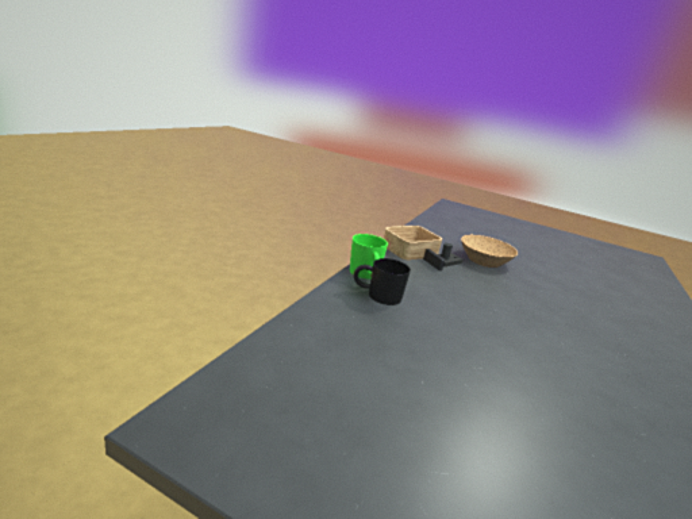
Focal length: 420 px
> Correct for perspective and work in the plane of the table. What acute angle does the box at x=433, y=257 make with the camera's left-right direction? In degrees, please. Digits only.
64
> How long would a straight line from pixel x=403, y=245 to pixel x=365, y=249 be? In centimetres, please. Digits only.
18.1
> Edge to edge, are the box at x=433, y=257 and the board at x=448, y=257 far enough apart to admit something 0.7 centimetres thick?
yes
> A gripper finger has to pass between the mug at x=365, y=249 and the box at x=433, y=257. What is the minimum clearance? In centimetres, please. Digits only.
15.3
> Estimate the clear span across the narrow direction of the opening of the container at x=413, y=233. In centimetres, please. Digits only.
9.4
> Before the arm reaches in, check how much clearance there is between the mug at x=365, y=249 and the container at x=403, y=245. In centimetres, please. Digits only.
10.8
